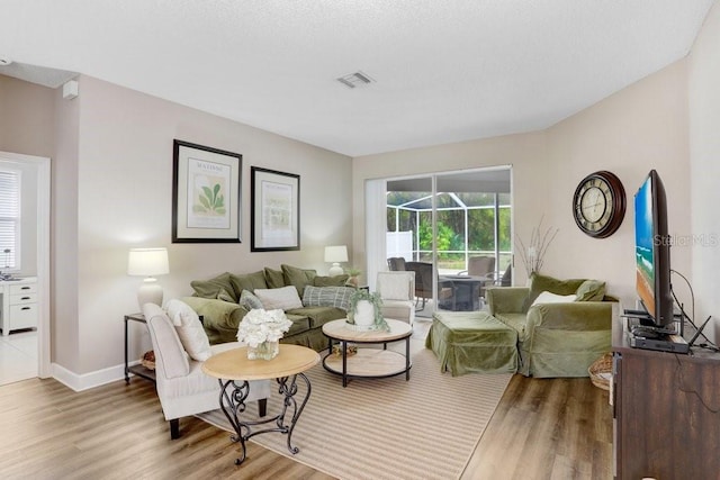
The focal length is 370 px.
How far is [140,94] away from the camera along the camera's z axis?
3.72m

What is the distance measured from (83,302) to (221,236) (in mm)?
1533

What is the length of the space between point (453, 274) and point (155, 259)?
14.1 feet

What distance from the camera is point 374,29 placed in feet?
8.58

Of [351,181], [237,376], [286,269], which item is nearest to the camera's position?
[237,376]

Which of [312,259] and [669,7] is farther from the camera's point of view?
[312,259]

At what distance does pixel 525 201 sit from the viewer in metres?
5.20

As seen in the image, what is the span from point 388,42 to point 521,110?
2241mm

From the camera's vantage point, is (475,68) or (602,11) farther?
(475,68)

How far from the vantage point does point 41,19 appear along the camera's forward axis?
2.50 meters

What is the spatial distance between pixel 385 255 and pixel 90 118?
15.0ft

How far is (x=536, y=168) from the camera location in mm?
5109

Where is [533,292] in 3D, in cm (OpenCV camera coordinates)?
(203, 62, 435)

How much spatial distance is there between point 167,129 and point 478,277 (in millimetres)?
4661

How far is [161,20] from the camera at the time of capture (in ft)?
8.23

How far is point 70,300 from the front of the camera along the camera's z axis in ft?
11.2

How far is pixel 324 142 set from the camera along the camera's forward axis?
18.7 ft

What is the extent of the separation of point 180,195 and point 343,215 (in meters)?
2.98

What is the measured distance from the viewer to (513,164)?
17.3 feet

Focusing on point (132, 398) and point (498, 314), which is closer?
point (132, 398)

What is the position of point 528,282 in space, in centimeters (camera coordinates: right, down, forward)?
(222, 56, 492)

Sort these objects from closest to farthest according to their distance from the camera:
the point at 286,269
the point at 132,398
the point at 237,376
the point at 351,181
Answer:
the point at 237,376, the point at 132,398, the point at 286,269, the point at 351,181

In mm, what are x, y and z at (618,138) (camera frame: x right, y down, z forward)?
(2658, -1042, 3836)
